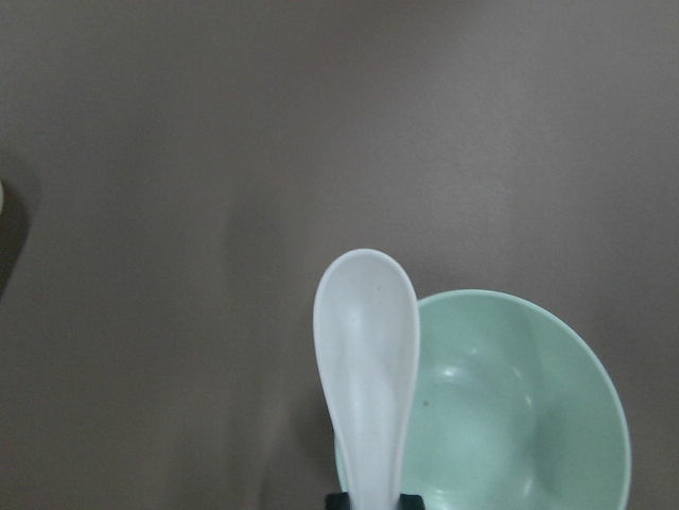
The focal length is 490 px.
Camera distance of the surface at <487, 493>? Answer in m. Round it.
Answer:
About 0.25m.
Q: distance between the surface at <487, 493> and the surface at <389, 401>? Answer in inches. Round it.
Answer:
roughly 5in
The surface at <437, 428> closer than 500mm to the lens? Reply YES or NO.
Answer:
YES
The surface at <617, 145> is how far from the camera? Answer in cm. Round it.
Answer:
34cm.
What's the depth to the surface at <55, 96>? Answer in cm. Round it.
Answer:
That's 29cm.
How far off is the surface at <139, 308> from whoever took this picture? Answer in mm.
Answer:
261mm.
